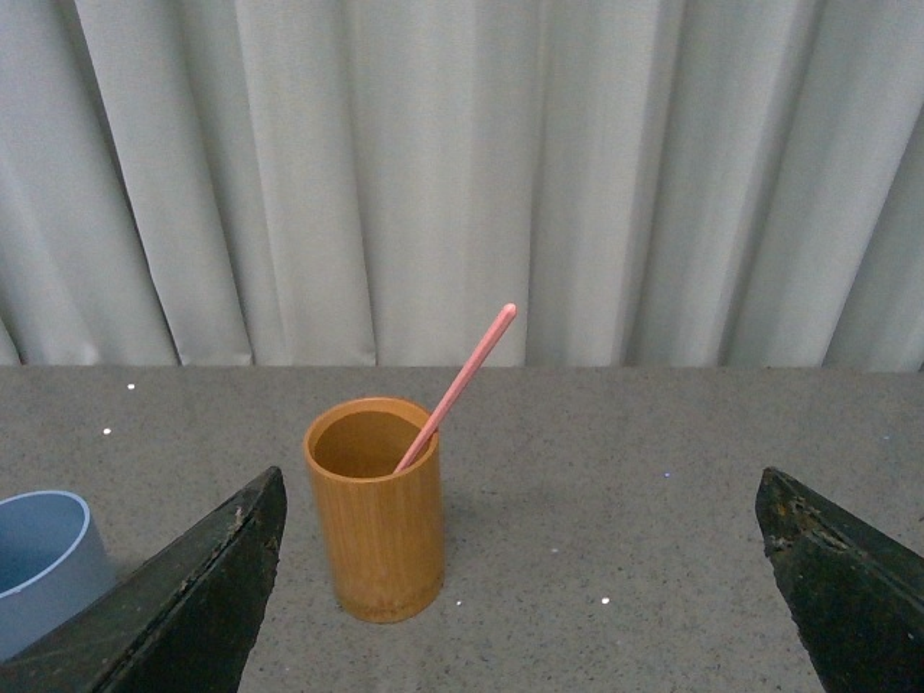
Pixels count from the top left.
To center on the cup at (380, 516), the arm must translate left.
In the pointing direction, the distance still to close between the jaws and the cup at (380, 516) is 0.161 m.
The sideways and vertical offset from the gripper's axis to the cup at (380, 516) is 0.055 m left and 0.174 m down.
